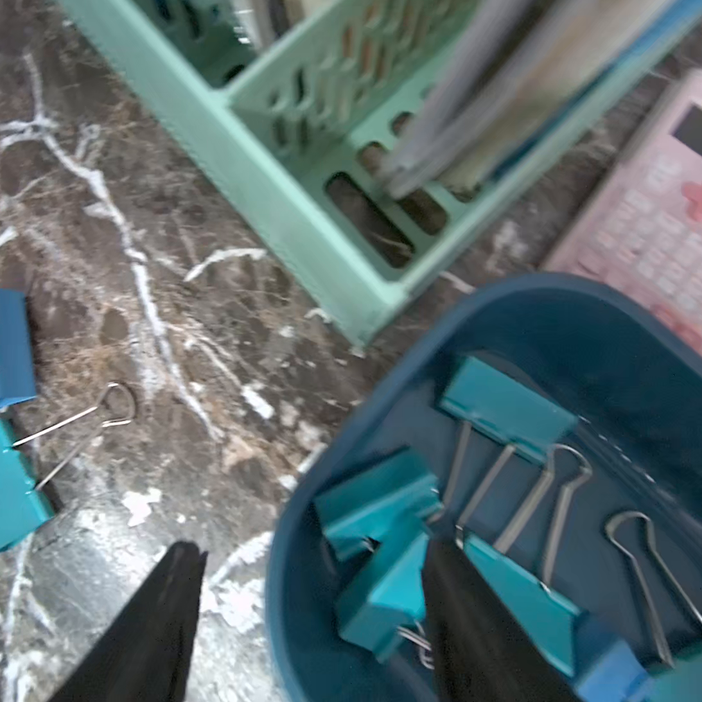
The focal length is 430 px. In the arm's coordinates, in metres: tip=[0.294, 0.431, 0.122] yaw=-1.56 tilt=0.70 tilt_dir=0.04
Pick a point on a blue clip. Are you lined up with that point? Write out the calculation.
Blue clip: pixel (359, 507)
Where the gripper would land, going straight down: (312, 502)
Error right in the picture ≈ 0.019 m
Error up in the picture ≈ 0.000 m
Picture right, in the arm's axes = (cos(yaw), sin(yaw)) = (cos(-1.56), sin(-1.56)) = (0.011, -1.000)
Picture up, in the arm's axes = (-sin(yaw), cos(yaw)) = (1.000, 0.011)
Move = error right · picture right + error up · picture up = 0.019 · (0.011, -1.000) + 0.000 · (1.000, 0.011) = (0.000, -0.019) m
Goal = tip + move = (0.294, 0.431) + (0.000, -0.019) = (0.294, 0.412) m
Length of the move = √(0.000² + (-0.019)²) = 0.019 m
Lined up (within 0.02 m)? 0.019 < 0.02, so yes
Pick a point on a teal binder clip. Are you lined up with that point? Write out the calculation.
Teal binder clip: pixel (8, 507)
Where the gripper would land, going straight down: (312, 502)
Error right in the picture ≈ -0.135 m
Error up in the picture ≈ -0.004 m
Picture right, in the arm's axes = (cos(yaw), sin(yaw)) = (cos(-1.56), sin(-1.56)) = (0.011, -1.000)
Picture up, in the arm's axes = (-sin(yaw), cos(yaw)) = (1.000, 0.011)
Move = error right · picture right + error up · picture up = -0.135 · (0.011, -1.000) + (-0.004) · (1.000, 0.011) = (-0.005, 0.135) m
Goal = tip + move = (0.294, 0.431) + (-0.005, 0.135) = (0.289, 0.566) m
Length of the move = √((-0.005)² + 0.135²) = 0.135 m
Lined up (within 0.02 m)? 0.135 ≥ 0.02, so no
